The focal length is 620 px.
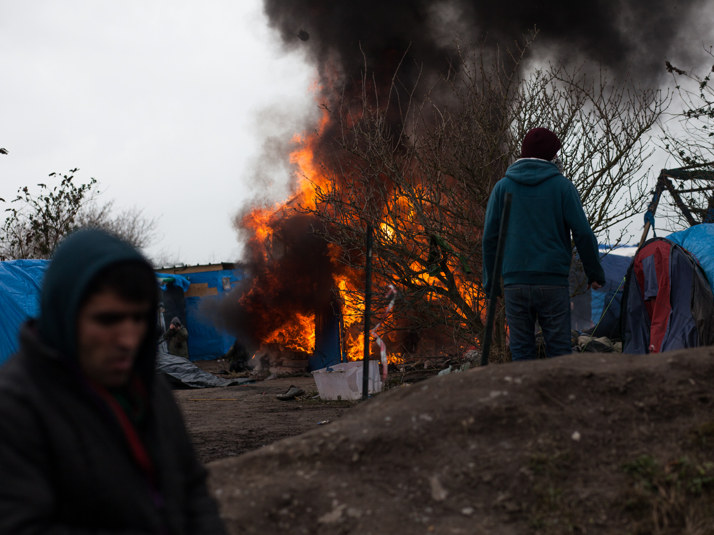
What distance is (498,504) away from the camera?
2347mm

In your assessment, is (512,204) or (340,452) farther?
(512,204)

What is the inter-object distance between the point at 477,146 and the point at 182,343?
14340 mm

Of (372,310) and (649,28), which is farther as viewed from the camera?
(649,28)

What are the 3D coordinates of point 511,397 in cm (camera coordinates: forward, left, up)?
(275, -69, -58)

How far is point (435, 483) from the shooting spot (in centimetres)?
244

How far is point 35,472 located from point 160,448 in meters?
0.27

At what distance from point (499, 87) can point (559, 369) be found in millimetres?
5371

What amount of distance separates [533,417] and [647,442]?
0.46 metres

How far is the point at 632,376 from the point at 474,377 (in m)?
0.71

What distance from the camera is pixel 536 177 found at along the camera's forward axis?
4.38m

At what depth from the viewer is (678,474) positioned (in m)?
2.39

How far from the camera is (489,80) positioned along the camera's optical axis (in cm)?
743

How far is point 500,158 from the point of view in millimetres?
7278

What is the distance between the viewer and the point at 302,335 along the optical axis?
51.1 ft

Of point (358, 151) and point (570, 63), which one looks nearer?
point (358, 151)

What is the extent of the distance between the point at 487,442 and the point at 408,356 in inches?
263

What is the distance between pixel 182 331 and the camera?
1848 centimetres

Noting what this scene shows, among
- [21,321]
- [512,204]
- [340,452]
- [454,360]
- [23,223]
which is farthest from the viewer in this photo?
[23,223]

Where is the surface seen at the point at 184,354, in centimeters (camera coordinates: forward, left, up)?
(1948, 544, -273)

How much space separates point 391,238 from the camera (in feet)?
25.9

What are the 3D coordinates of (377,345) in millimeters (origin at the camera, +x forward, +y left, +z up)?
(11280, -371, -1420)

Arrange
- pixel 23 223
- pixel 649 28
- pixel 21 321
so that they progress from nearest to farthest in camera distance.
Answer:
1. pixel 21 321
2. pixel 649 28
3. pixel 23 223
